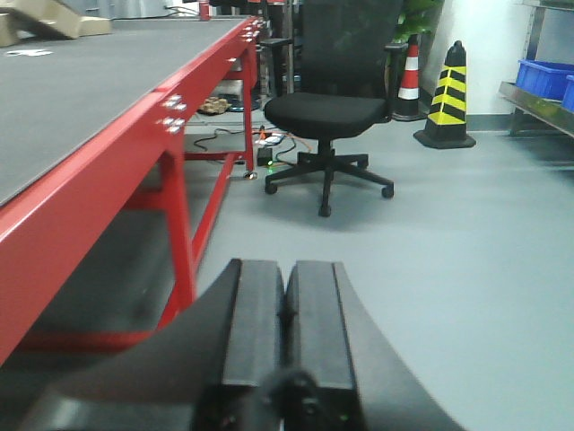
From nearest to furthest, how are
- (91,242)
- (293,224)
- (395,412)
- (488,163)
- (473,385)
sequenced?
(395,412) → (91,242) → (473,385) → (293,224) → (488,163)

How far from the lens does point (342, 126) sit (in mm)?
1790

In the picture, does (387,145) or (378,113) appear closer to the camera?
(378,113)

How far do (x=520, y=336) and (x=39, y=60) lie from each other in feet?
5.04

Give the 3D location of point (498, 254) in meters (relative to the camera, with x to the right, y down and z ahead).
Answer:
(0.844, 0.227, 1.708)

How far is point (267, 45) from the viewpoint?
87.10 inches

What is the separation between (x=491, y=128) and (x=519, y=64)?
0.47 m

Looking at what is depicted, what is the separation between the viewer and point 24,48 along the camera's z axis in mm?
1398

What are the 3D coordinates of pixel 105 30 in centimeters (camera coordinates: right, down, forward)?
(-66.1, -63.4, 171.5)

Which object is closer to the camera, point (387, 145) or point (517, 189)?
point (517, 189)

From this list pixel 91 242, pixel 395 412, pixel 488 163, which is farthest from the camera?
pixel 488 163

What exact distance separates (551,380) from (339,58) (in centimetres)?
155.5

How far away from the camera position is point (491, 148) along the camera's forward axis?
8.924 feet

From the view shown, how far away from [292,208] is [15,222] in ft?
5.64

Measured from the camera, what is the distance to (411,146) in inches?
110.29

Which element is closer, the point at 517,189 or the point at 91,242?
the point at 91,242

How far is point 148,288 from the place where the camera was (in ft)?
4.99

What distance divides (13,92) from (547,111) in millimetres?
2485

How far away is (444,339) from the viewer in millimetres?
1299

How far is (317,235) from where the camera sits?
1853mm

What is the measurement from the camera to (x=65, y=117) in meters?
0.69

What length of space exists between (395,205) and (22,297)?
73.54 inches

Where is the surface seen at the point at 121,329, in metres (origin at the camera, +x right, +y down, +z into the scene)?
(-0.469, 0.405, 1.341)
